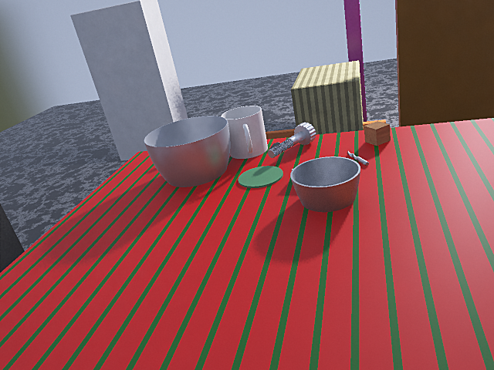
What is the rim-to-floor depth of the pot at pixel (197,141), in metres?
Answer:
0.098
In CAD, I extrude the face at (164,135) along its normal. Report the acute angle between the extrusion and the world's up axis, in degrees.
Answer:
86
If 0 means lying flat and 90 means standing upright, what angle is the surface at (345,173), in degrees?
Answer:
77
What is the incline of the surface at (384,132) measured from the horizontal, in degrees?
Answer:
90
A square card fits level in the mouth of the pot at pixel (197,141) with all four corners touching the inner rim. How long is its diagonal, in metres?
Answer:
0.176
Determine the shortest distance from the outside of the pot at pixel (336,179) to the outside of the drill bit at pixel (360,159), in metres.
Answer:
0.082
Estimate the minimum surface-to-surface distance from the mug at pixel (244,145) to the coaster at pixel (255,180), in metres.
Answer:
0.042
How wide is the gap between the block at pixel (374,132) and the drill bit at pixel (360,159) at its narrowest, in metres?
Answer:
0.062
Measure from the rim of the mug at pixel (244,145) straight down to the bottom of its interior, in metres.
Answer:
0.087
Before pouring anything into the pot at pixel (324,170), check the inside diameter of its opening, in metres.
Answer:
0.108
